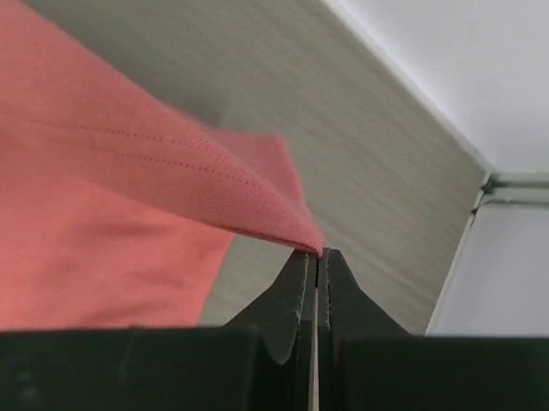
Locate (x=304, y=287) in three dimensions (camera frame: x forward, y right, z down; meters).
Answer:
(0.106, 0.007, 0.018)

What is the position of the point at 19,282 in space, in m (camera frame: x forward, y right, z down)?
(0.279, -0.137, 0.042)

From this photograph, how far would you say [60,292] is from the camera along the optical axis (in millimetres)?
288

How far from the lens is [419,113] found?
429 mm

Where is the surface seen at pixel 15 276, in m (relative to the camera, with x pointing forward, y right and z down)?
(0.278, -0.138, 0.038)

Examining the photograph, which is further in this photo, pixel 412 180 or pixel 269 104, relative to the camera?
pixel 412 180

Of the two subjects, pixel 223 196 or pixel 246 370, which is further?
pixel 223 196

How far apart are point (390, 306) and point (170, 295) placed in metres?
0.200

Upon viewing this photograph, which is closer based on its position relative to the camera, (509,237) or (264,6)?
(264,6)

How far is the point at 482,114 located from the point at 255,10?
0.233 m

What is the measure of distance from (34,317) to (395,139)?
296mm

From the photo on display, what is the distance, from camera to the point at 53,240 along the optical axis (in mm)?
285

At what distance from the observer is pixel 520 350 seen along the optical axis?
0.107ft

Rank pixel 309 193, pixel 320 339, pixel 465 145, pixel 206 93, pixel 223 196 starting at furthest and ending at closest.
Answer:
pixel 465 145 > pixel 309 193 > pixel 206 93 > pixel 223 196 > pixel 320 339

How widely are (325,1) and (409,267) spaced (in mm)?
236

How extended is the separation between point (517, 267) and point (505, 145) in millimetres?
125

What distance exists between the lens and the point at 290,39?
13.94 inches

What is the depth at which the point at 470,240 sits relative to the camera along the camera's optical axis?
50.0 centimetres

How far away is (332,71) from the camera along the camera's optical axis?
37.6 centimetres

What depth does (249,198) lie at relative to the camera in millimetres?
160

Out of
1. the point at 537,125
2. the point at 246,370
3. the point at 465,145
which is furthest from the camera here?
the point at 465,145

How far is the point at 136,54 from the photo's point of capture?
29.9 centimetres

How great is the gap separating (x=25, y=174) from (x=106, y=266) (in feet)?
0.220
